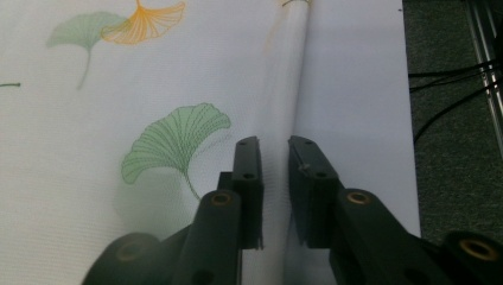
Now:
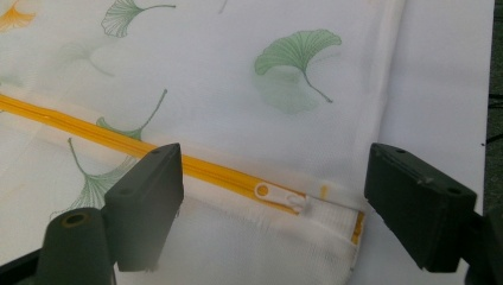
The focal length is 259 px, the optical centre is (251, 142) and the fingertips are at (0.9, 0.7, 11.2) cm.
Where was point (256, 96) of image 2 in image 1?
[123, 222]
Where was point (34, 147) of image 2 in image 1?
out of view
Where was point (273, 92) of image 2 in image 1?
[146, 208]
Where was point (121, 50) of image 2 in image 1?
out of view
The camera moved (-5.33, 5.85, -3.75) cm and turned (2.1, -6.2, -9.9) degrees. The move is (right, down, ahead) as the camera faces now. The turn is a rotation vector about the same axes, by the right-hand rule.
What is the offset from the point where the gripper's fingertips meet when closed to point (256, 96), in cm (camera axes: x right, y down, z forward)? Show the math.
Same point in image 1: (123, 222)
Lens distortion: small
With the camera's turn undone = (123, 222) rotated by (-2.1, 6.2, 9.9) degrees = (143, 208)
Parallax in x = 143 - 256 = -113 px
Pixels from centre = 143 - 251 = -108 px
Depth = (focal length * move right - pixels from centre * move ahead) / parallax = (259 * (-5.33) - (-108) * (-3.75)) / (-113) = (-1380.47 - 405) / (-113) = -1785.47 / (-113) = 15.8 cm
Right of the camera = (x - centre x) * depth / focal length = (256 - 251) * 15.8 / 259 = 0.3 cm
Down from the camera = (y - centre y) * depth / focal length = (96 - 142) * 15.8 / 259 = -2.8 cm
Offset = (right, down, depth) - fingertips = (0.3, -2.8, 15.8) - (0.9, 0.7, 11.2) = (-0.6, -3.5, 4.6) cm
Between the fingers? no
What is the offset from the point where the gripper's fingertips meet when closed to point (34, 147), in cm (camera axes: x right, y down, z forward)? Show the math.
Same point in image 1: out of view, so can't triangulate
Depth by eye ≈ 17.0 cm
Right of the camera ≈ -14.4 cm
Down from the camera ≈ 0.4 cm
Offset = (right, down, depth) - fingertips = (-14.4, 0.4, 17.0) - (0.9, 0.7, 11.2) = (-15.3, -0.3, 5.8) cm
Between the fingers? no
